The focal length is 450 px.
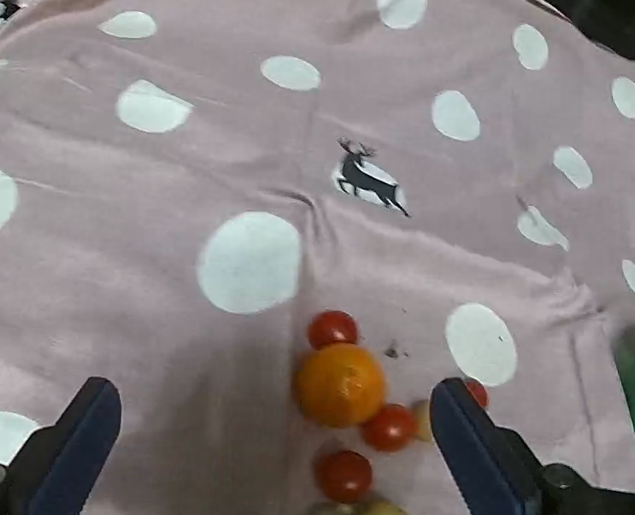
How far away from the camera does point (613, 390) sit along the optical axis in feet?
0.947

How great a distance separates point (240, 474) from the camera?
180mm

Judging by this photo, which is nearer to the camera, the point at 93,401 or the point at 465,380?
the point at 93,401

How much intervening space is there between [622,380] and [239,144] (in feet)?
1.239

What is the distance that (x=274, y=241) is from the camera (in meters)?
0.273

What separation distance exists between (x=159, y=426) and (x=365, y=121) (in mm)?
367

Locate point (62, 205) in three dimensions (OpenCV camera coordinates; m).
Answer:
(-0.166, -0.035, 0.259)

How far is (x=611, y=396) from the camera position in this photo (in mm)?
286

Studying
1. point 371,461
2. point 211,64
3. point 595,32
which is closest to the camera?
point 371,461

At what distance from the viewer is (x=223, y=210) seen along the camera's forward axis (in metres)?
0.283

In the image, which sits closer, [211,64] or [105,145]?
[105,145]

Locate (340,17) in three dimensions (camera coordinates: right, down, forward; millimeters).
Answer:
(33, -296, 500)

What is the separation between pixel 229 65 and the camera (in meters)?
0.451

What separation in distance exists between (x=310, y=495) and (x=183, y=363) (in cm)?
9.5

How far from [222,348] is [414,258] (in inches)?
6.28

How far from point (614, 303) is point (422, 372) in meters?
0.281

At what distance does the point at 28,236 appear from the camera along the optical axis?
0.235 metres

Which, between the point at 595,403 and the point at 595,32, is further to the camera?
the point at 595,32

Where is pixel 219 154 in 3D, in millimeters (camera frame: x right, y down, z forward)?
(-75, -80, 335)

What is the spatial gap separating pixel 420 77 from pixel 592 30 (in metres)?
1.295

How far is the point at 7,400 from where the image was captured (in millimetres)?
174

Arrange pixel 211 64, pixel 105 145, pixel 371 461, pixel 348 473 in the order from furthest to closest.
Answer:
pixel 211 64 → pixel 105 145 → pixel 371 461 → pixel 348 473

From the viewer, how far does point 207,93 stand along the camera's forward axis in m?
0.400
